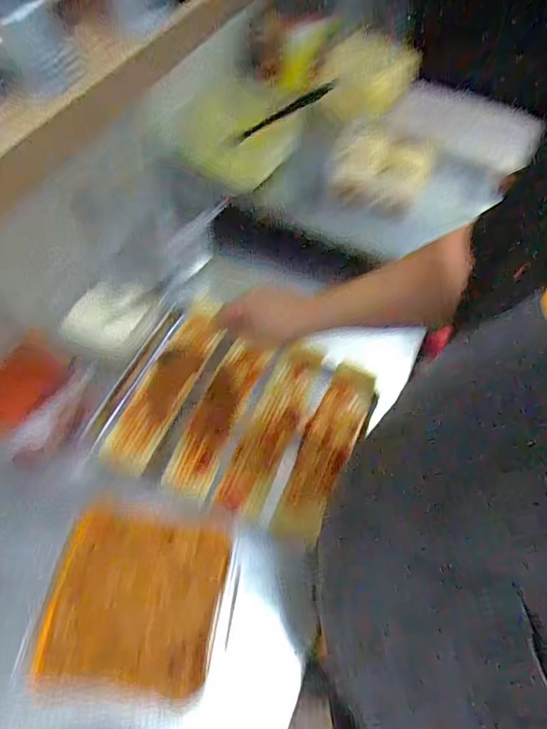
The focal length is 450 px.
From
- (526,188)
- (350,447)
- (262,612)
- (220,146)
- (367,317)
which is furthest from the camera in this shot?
(220,146)

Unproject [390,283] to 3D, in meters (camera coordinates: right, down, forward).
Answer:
(0.138, -0.096, 0.528)

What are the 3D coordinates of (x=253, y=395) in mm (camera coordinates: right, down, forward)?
(-33, 52, 747)

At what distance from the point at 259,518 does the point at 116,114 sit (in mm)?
619

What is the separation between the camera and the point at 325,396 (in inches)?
29.58

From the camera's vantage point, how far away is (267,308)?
0.560m

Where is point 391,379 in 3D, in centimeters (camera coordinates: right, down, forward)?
(19.9, 2.5, 75.1)

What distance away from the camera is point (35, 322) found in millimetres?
684

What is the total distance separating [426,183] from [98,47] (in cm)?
62.1

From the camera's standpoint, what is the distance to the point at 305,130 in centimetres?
80.8

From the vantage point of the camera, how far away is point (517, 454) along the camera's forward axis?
34.1cm

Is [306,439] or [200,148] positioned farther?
[200,148]

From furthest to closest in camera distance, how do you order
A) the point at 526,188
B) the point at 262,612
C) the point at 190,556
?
the point at 262,612 → the point at 190,556 → the point at 526,188

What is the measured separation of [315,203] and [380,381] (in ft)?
1.512

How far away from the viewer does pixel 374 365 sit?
2.451ft

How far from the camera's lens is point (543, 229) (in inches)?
16.63

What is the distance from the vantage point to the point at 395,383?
753 millimetres

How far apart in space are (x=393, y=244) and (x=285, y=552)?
0.610 meters

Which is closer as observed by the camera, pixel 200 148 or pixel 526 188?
pixel 526 188

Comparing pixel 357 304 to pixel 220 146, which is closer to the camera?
pixel 357 304

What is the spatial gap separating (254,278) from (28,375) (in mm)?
450

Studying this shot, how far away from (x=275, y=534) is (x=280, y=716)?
0.714ft

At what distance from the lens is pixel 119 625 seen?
18.49 inches
